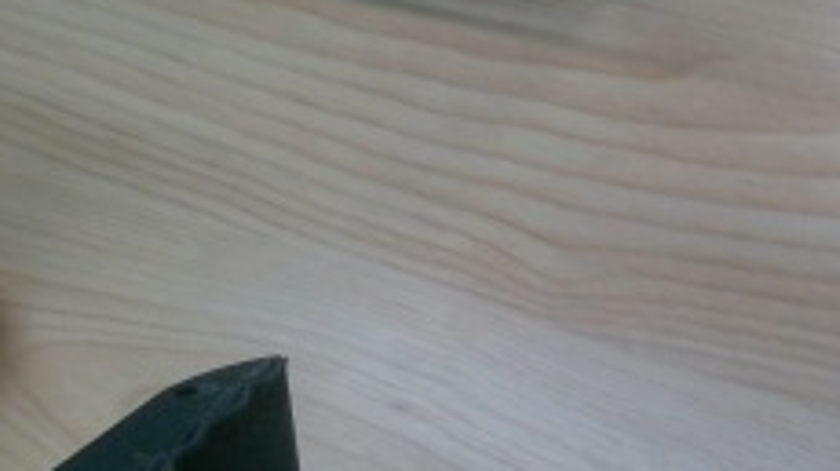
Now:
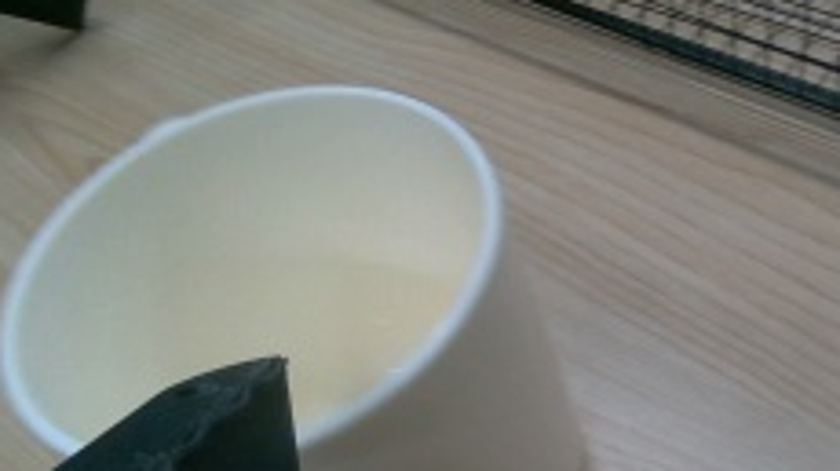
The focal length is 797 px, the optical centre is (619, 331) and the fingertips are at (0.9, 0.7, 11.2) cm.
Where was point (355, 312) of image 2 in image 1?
out of view
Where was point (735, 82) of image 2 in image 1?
out of view
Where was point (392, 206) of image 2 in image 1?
out of view
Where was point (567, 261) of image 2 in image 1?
[28, 122]
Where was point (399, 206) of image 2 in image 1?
out of view
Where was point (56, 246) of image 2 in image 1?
out of view
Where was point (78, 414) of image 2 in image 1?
out of view
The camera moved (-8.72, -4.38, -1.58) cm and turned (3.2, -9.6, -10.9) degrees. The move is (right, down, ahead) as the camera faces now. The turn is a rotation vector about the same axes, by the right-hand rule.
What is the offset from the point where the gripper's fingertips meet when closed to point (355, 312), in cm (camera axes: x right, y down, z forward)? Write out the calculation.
In image 1: out of view, so can't triangulate
Estimated depth: about 19.4 cm
Right of the camera = (x - centre x) * depth / focal length = (355 - 619) * 19.4 / 797 = -6.4 cm
Down from the camera = (y - centre y) * depth / focal length = (312 - 331) * 19.4 / 797 = -0.5 cm
Offset = (right, down, depth) - fingertips = (-6.4, -0.5, 19.4) - (0.9, 0.7, 11.2) = (-7.3, -1.2, 8.2) cm
Between the fingers? no
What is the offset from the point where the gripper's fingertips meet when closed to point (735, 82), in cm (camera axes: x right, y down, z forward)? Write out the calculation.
In image 1: out of view, so can't triangulate
Estimated depth: about 28.1 cm
Right of the camera = (x - centre x) * depth / focal length = (735 - 619) * 28.1 / 797 = 4.1 cm
Down from the camera = (y - centre y) * depth / focal length = (82 - 331) * 28.1 / 797 = -8.8 cm
Offset = (right, down, depth) - fingertips = (4.1, -8.8, 28.1) - (0.9, 0.7, 11.2) = (3.2, -9.5, 16.9) cm
Between the fingers? no
